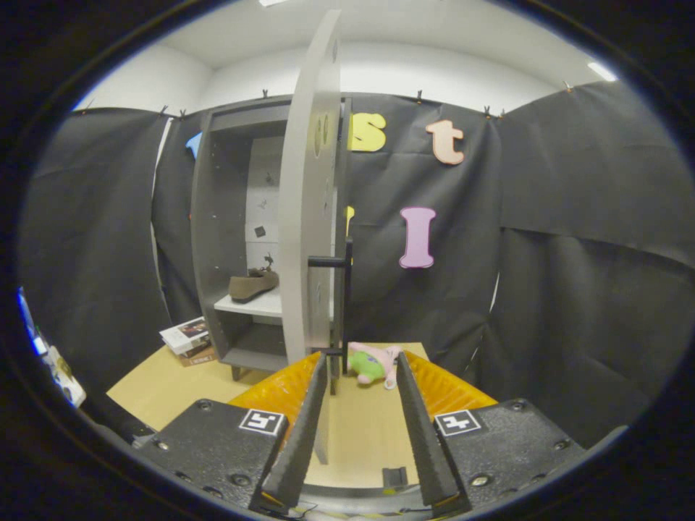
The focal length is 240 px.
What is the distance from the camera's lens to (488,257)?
1.00 meters

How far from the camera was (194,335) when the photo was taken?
2.405 feet

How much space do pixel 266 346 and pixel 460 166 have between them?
1.17 metres

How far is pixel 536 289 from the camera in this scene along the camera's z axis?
0.74 meters

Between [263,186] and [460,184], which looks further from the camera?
[460,184]

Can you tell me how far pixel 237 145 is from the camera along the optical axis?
0.64 metres

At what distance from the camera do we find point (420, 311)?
3.566 feet

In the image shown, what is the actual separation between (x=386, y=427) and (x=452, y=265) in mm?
832

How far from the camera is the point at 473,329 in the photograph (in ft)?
3.56

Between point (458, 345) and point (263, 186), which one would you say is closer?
point (263, 186)

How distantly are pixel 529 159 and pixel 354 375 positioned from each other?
4.102 ft

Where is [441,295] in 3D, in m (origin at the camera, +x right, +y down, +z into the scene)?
(0.449, 0.191, 1.064)

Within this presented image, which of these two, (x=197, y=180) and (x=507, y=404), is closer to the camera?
(x=507, y=404)

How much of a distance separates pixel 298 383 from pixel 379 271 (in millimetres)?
955

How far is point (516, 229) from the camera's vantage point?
0.86 meters

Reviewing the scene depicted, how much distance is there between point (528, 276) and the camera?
79.7cm

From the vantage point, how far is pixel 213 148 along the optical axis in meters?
0.51

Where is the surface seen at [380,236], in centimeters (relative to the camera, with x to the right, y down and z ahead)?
(14.1, -12.0, 100.9)

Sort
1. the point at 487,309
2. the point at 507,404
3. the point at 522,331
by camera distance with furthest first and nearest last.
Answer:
the point at 487,309
the point at 522,331
the point at 507,404

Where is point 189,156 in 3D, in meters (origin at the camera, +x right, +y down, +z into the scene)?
(-0.869, -0.657, 0.960)

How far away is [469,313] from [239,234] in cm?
112.3

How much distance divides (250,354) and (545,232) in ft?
3.86

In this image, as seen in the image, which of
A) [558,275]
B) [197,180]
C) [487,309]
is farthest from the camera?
[487,309]
